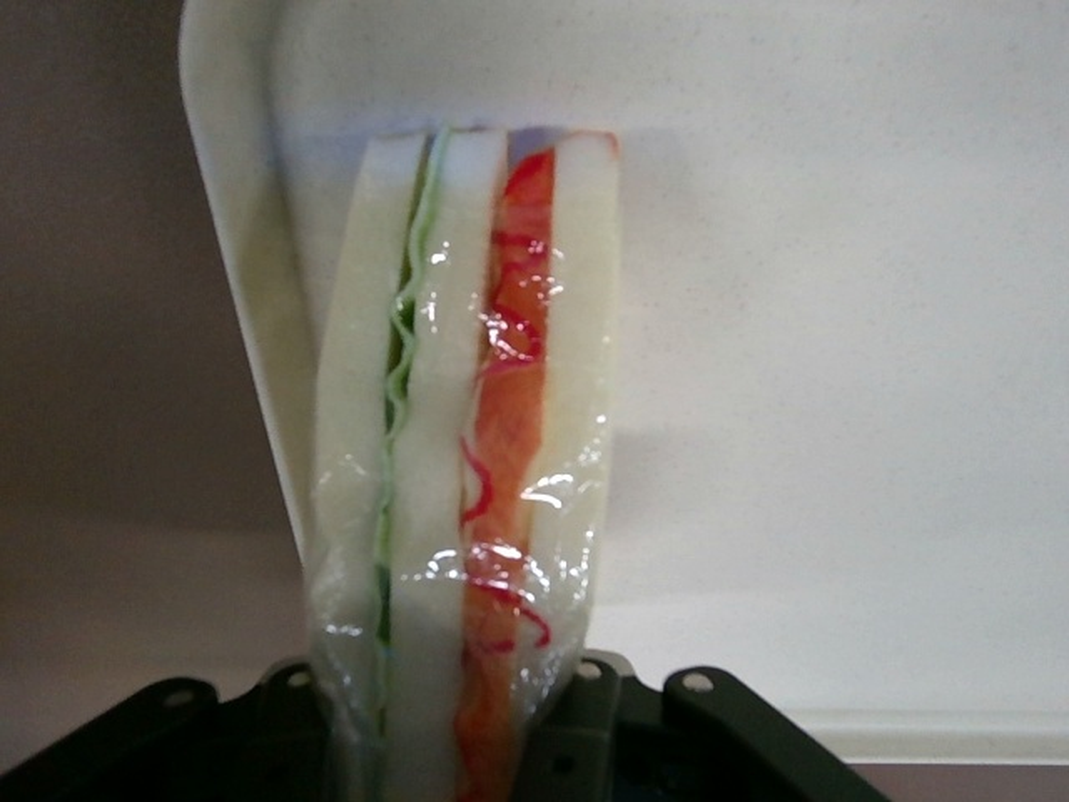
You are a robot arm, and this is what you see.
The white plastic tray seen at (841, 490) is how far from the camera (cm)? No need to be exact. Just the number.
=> 19
